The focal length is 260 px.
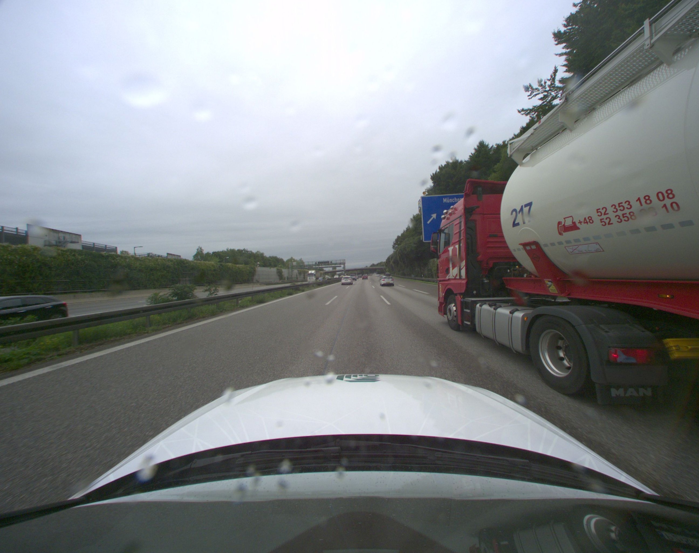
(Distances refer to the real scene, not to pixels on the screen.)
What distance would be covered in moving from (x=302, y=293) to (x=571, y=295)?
21.4 metres

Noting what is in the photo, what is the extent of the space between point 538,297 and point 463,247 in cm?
203

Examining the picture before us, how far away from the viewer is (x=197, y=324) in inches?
336

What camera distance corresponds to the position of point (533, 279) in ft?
14.8

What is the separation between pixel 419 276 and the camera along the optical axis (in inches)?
2348

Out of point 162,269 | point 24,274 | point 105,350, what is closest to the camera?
point 105,350

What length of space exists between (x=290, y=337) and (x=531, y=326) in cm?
518

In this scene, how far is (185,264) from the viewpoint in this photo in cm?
4038

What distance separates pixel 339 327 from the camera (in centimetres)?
784

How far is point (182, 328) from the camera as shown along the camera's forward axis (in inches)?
314

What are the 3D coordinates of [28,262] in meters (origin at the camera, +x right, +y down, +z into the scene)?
(-17.33, -0.65, 13.92)

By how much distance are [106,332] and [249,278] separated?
57967 mm

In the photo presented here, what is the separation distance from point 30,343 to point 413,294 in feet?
61.5

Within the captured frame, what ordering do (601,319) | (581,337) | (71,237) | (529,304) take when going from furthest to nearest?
(71,237) → (529,304) → (581,337) → (601,319)

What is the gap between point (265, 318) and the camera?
9.66 metres

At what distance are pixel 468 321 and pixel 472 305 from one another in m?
0.56

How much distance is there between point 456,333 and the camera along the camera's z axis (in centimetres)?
680

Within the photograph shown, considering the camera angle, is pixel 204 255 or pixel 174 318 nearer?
pixel 174 318

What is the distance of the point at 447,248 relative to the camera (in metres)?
7.60

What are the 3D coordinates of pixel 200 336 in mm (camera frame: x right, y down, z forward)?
(-4034, 1599, 6869)

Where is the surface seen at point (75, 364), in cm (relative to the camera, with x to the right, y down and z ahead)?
(-504, 160, 473)

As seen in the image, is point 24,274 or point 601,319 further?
point 24,274

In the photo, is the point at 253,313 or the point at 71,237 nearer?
the point at 253,313
